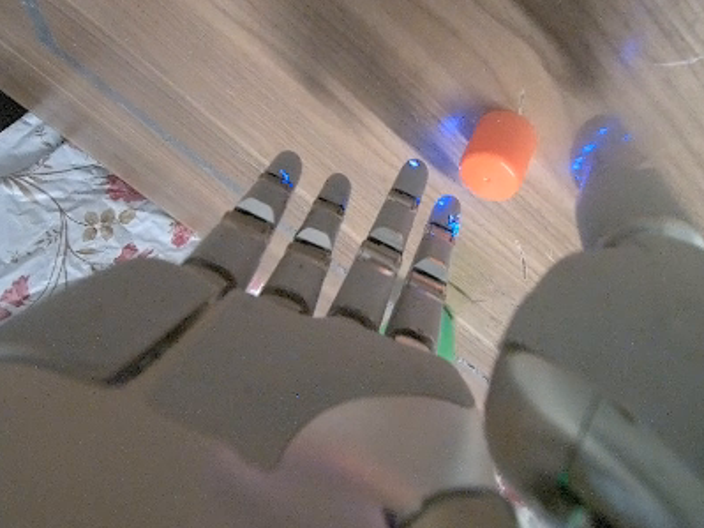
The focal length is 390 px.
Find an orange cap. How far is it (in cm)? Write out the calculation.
Position in the image: (494, 152)
Endpoints: (468, 142), (528, 168)
Size in pixels = sqrt((528 - 468)**2 + (168 - 142)**2) = 65 px
Actual size ~ 2.5 cm
Distance = focal length * actual size / size in pixels = 390 * 2.5 / 65 = 15.0 cm
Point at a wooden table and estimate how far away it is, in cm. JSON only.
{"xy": [263, 18], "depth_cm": 19.0}
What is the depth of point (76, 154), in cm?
55.5
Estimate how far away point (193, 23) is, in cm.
21.9
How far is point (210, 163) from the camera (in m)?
0.351
